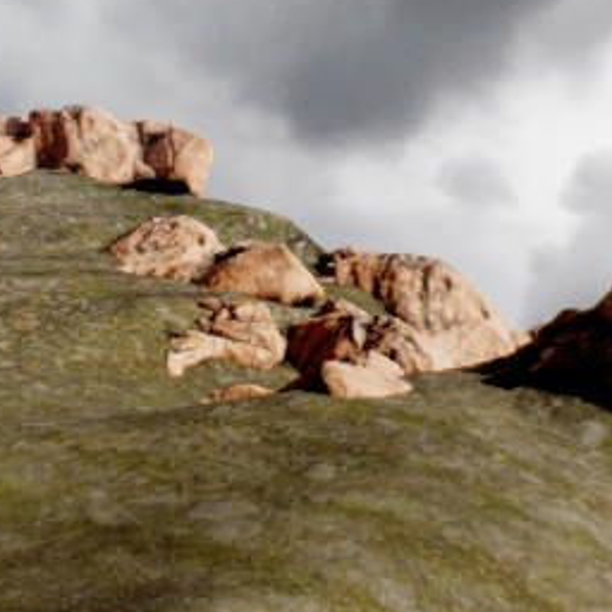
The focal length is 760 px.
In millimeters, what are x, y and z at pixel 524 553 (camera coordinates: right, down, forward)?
(3589, 4021, 13481)

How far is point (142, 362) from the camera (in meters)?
39.4

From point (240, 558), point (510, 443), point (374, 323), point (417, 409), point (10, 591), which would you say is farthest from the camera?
point (374, 323)

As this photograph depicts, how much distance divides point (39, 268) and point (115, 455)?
4142cm

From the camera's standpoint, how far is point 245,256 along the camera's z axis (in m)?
60.1

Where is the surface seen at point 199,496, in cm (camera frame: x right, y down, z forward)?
(-217, 373, 1582)

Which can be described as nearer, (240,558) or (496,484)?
(240,558)

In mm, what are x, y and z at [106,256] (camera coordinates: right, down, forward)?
(-17917, -4535, 67408)

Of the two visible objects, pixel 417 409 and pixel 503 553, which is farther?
pixel 417 409

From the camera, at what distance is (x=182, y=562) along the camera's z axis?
457 inches

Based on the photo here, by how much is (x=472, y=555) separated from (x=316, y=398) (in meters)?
10.1

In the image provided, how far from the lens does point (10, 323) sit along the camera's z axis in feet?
131

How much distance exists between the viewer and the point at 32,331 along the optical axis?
39.6 m

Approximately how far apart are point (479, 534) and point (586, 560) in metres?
1.94

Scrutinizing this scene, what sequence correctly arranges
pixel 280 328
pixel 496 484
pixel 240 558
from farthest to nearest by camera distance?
1. pixel 280 328
2. pixel 496 484
3. pixel 240 558

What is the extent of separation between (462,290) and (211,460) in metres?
65.4

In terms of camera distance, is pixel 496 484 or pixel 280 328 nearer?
pixel 496 484

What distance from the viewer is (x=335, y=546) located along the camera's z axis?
40.5ft

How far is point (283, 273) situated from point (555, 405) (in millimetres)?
36759

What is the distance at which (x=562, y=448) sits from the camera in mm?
21365

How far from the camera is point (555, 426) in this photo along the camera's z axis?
76.5ft

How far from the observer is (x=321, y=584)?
10664 mm

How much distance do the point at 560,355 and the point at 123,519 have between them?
17.9 meters
